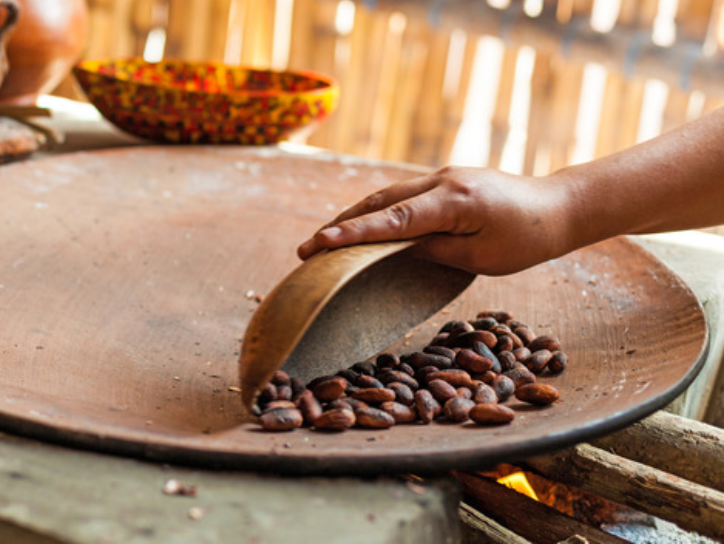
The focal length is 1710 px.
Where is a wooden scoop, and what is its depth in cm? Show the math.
Position in the image: (341, 312)
Edges: (240, 359), (468, 272)
Apparent size = sqrt((468 - 240)^2 + (359 - 272)^2) = 244 px
True size ≈ 14.9 cm
Distance = focal length * true size / apparent size = 1710 * 14.9 / 244 = 104.4 cm
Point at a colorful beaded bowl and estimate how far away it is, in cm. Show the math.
Position in the image: (202, 101)
Edges: (82, 88), (332, 107)
Apparent size = sqrt((332 - 82)^2 + (107 - 88)^2) = 251 px
True size ≈ 21.2 cm
Distance = focal length * true size / apparent size = 1710 * 21.2 / 251 = 144.4 cm
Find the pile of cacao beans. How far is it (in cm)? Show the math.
Position in the image: (426, 382)
Edges: (253, 413), (565, 354)
Apparent size = sqrt((565 - 253)^2 + (413 - 354)^2) = 318 px
True size ≈ 18.7 cm
Distance = focal length * true size / apparent size = 1710 * 18.7 / 318 = 100.6 cm
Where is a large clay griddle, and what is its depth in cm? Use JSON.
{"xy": [175, 308], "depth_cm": 117.3}
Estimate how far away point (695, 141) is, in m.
1.05
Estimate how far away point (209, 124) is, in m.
1.44
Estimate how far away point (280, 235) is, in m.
1.28
